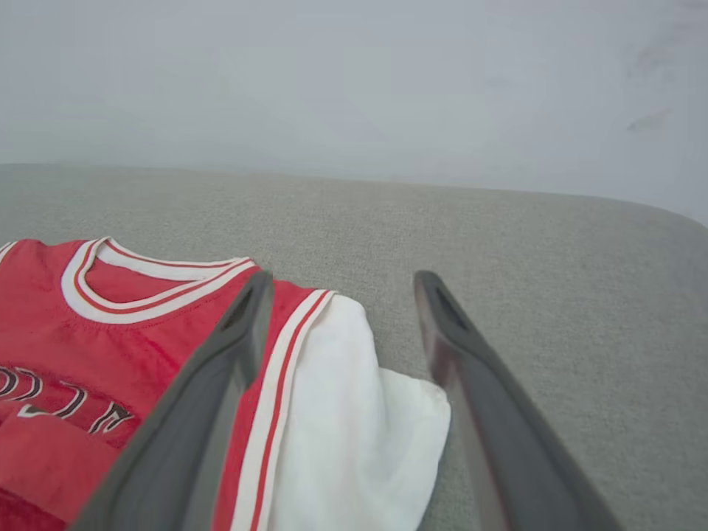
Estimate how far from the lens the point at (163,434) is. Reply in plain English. The range from the camera to the point at (163,434) is 2.4 inches.
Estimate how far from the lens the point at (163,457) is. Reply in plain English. The range from the camera to the point at (163,457) is 2.3 inches.
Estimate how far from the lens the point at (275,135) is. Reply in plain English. The range from the camera to the point at (275,135) is 24.1 inches.
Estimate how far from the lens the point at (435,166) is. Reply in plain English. The range from the camera to the point at (435,166) is 23.6 inches.
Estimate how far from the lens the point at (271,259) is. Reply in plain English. The range from the camera to the point at (271,259) is 11.8 inches.
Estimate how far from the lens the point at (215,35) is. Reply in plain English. The range from the camera to the point at (215,35) is 20.7 inches.
